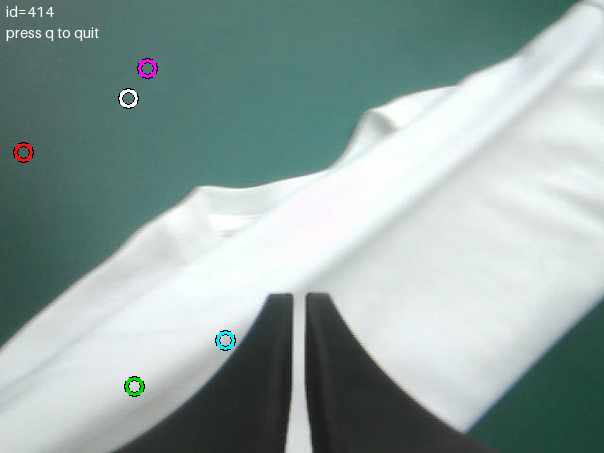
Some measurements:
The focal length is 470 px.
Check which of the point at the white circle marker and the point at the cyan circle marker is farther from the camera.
The point at the white circle marker is the more distant one.
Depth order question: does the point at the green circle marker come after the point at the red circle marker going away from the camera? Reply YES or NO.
NO
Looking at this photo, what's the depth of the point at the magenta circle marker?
Estimated at 29 cm.
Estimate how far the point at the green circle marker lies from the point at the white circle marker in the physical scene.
About 16 cm apart.
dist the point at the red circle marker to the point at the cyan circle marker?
About 15 cm apart.
